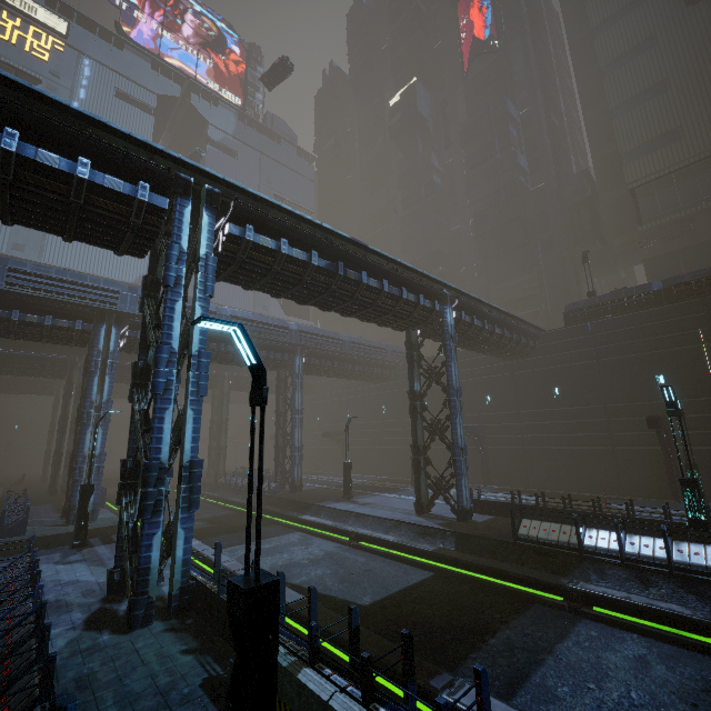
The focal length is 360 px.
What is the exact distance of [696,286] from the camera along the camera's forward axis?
22.3 metres

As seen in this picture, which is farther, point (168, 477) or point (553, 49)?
point (553, 49)

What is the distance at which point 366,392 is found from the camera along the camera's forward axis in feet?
138

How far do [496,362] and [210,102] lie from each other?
6215cm

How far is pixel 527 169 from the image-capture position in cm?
4575

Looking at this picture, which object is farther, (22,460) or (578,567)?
(22,460)

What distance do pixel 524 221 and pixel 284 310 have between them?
38641 millimetres

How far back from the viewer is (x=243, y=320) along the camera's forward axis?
89.7 feet

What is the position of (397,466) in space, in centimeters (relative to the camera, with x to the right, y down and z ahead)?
(439, 1164, 3744)

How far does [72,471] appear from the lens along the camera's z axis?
69.5 ft

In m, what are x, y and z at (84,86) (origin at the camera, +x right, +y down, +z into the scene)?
(-35.24, -35.10, 46.31)

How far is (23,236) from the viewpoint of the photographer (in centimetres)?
3934

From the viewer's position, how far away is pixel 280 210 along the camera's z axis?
41.5ft

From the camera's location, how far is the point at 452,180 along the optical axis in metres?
56.2

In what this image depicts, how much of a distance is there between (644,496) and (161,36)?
8206 centimetres

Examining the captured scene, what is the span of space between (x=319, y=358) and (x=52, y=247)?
115ft

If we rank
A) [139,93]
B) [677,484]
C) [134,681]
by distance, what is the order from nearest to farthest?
[134,681] → [677,484] → [139,93]

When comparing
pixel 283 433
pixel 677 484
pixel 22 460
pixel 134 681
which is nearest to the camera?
pixel 134 681

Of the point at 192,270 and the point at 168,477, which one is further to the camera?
the point at 192,270

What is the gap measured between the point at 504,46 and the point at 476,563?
6719 centimetres

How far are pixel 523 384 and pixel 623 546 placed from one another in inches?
719

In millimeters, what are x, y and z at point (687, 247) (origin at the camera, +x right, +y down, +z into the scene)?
(31716, -10359, 34000)

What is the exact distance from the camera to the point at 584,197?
44188 mm
